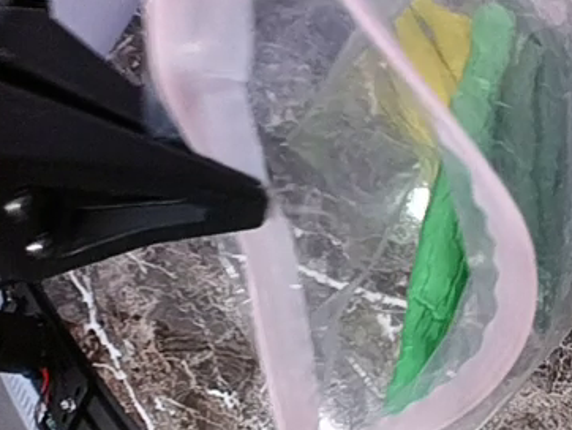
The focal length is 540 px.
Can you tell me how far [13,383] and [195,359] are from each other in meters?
0.287

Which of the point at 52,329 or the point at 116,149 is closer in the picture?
the point at 116,149

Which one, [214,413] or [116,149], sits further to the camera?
[214,413]

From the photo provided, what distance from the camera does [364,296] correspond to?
350mm

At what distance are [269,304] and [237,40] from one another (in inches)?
3.34

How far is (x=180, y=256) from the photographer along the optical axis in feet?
1.469

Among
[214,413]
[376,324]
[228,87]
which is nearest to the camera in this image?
[228,87]

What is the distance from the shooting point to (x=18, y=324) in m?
0.488

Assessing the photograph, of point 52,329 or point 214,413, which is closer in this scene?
point 214,413

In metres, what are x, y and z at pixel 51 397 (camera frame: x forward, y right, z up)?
(0.492, -0.239, -0.181)

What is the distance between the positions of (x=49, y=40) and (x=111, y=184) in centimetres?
4.0

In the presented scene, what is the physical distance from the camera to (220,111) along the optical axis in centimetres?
11.9

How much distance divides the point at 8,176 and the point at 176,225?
45 mm

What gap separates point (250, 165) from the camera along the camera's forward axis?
0.132 metres

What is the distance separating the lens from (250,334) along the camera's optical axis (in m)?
0.391

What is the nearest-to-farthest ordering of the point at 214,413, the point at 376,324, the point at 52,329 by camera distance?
1. the point at 376,324
2. the point at 214,413
3. the point at 52,329

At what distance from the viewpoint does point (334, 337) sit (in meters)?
0.353

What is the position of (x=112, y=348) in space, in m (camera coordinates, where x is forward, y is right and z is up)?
(0.470, -0.160, -0.121)

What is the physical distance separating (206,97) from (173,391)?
0.355m

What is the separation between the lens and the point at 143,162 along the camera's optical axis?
0.119 meters

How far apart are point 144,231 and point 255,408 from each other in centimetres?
26.8

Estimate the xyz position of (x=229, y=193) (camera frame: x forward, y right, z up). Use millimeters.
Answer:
(129, -13, 5)

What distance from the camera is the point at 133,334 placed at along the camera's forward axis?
18.01 inches
